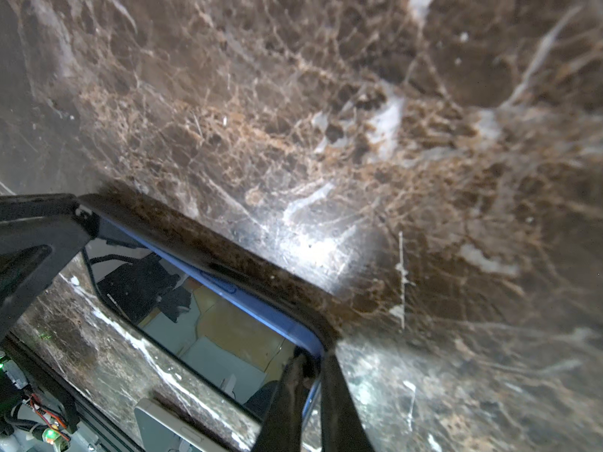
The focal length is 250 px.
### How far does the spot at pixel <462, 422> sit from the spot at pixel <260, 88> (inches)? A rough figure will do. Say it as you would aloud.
five inches

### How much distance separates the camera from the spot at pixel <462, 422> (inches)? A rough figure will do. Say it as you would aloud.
four inches

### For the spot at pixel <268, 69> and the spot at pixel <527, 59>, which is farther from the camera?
the spot at pixel <268, 69>

